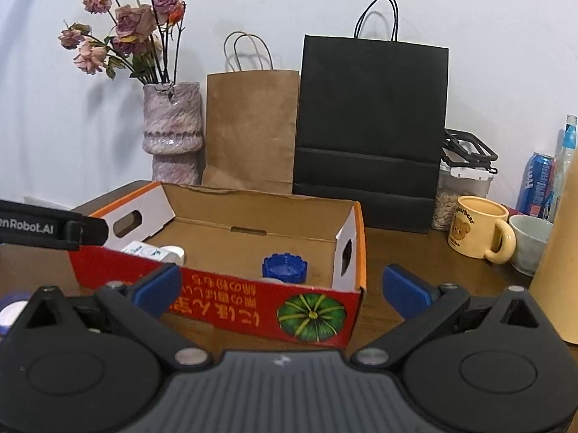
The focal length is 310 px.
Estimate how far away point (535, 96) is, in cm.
47.5
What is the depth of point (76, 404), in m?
0.035
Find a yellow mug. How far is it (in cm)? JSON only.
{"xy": [479, 233], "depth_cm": 40.5}
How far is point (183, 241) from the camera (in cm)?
44.7
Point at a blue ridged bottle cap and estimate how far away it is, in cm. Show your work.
Pixel: (285, 267)
Edge pixels: (263, 261), (306, 273)
Apparent span = sqrt((306 - 263)^2 + (273 - 261)^2) = 45 px
Actual span: about 5.3 cm
Distance from the camera = focal length * actual span / apparent span = 310 * 5.3 / 45 = 36.5 cm
